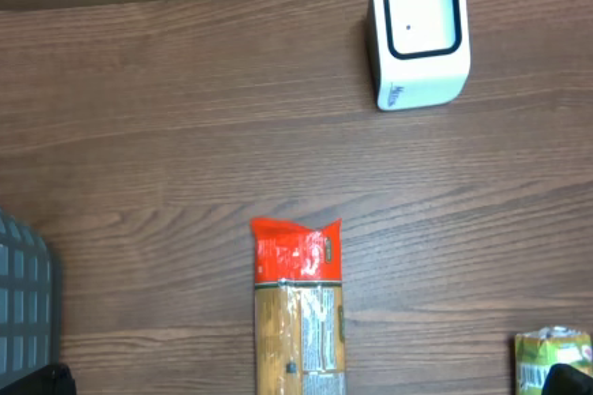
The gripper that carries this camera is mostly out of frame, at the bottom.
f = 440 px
For the fingers to point straight at the small white box scanner, how much horizontal and vertical travel is needed?
[a] right: 11.1 cm, down: 7.5 cm [b] left: 11.1 cm, down: 7.5 cm [c] right: 11.1 cm, up: 7.5 cm [d] left: 11.1 cm, up: 7.5 cm
=> c
Does reaching the green packet mean moving the hand left or right?
[a] left [b] right
=> b
